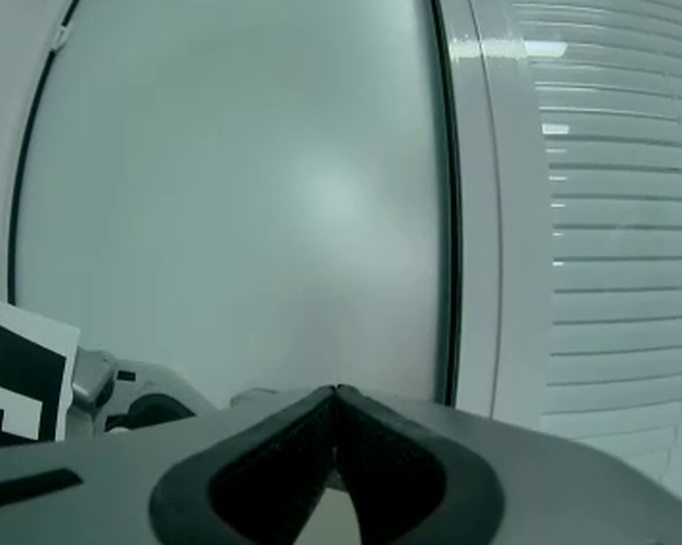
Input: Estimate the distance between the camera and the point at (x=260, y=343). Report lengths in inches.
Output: Approx. 9.8 inches.
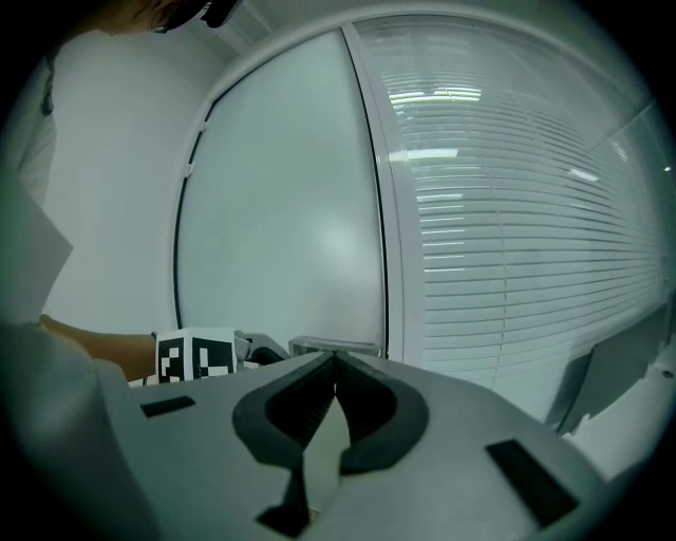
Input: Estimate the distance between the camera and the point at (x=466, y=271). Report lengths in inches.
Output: Approx. 8.5 inches.
